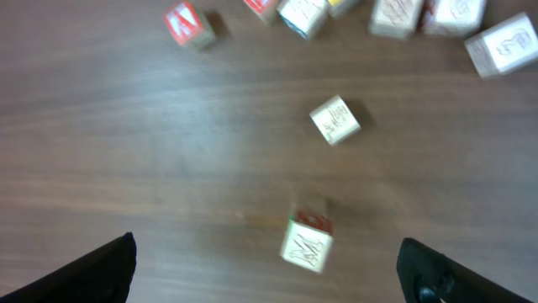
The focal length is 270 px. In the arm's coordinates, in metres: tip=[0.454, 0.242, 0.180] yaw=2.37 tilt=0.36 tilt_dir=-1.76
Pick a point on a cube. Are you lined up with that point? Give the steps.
Cube: pixel (503, 47)
Going straight down, the gripper lands at: (305, 161)
Error right in the picture ≈ 0.148 m
Error up in the picture ≈ 0.098 m
Picture right, in the arm's axes = (cos(yaw), sin(yaw)) = (cos(2.37), sin(2.37)) = (-0.717, 0.697)
Picture up, in the arm's axes = (-sin(yaw), cos(yaw)) = (-0.697, -0.717)
Move = error right × picture right + error up × picture up = 0.148 × (-0.717, 0.697) + 0.098 × (-0.697, -0.717) = (-0.174, 0.033) m
New position = tip + move = (0.454, 0.242) + (-0.174, 0.033) = (0.280, 0.275) m
Length of the move = √((-0.174)² + 0.033²) = 0.177 m
Lined up (within 0.02 m)? 0.177 ≥ 0.02, so no
